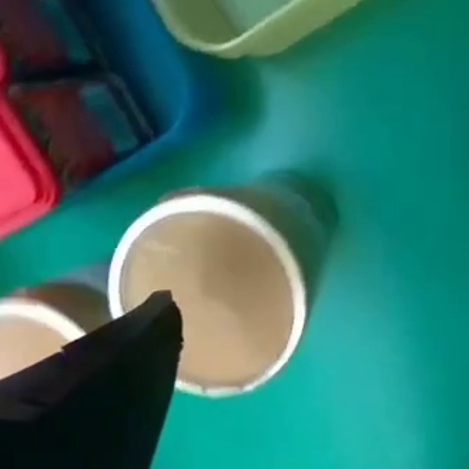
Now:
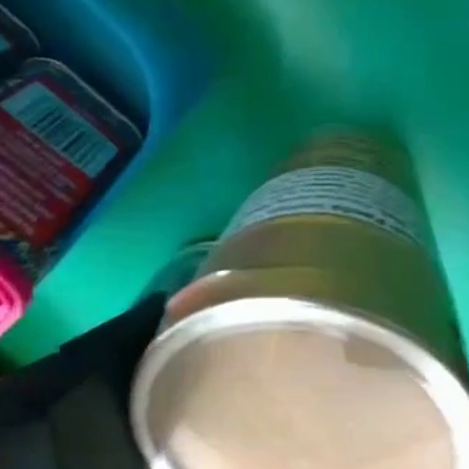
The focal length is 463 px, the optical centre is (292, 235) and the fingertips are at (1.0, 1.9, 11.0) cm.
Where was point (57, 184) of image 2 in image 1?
[95, 145]
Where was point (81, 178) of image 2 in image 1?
[110, 148]
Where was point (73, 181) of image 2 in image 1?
[104, 148]
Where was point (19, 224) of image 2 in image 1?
[67, 158]
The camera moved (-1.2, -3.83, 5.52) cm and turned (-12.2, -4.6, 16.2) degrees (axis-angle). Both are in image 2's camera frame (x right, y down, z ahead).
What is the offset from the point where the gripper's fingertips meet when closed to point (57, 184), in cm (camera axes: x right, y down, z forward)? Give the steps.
In image 1: (95, 145)
Lens distortion: small
Corrected for the turn = (95, 145) rotated by (12.2, 4.6, -16.2) degrees = (97, 99)
Parallax in y = 99 - 184 = -85 px
Pixels from centre = 99 - 235 = -136 px
Depth = (focal length · move down - pixels from centre · move ahead) / parallax = (463 · (-3.83) - (-136) · 5.52) / (-85) = (-1773.29 - (-750.72)) / (-85) = -1022.57 / (-85) = 12.0 cm
Right of the camera = (x - centre x) · depth / focal length = (57 - 292) · 12.0 / 463 = -6.1 cm
Down from the camera = (y - centre y) · depth / focal length = (184 - 235) · 12.0 / 463 = -1.3 cm
From the fingertips = (right, down, depth) - fingertips = (-6.1, -1.3, 12.0) - (1.0, 1.9, 11.0) = (-7.1, -3.2, 1.0) cm
Is that point where the fingertips would close? no
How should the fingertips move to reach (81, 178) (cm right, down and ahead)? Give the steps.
In image 1: (110, 148)
Lens distortion: small
Corrected for the turn = (110, 148) rotated by (12.2, 4.6, -16.2) degrees = (112, 98)
Parallax in y = 98 - 178 = -80 px
Pixels from centre = 98 - 235 = -137 px
Depth = (focal length · move down - pixels from centre · move ahead) / parallax = (463 · (-3.83) - (-137) · 5.52) / (-80) = (-1773.29 - (-756.24)) / (-80) = -1017.05 / (-80) = 12.7 cm
Right of the camera = (x - centre x) · depth / focal length = (81 - 292) · 12.7 / 463 = -5.8 cm
Down from the camera = (y - centre y) · depth / focal length = (178 - 235) · 12.7 / 463 = -1.6 cm
From the fingertips = (right, down, depth) - fingertips = (-5.8, -1.6, 12.7) - (1.0, 1.9, 11.0) = (-6.8, -3.5, 1.7) cm
Is that point where the fingertips would close? no
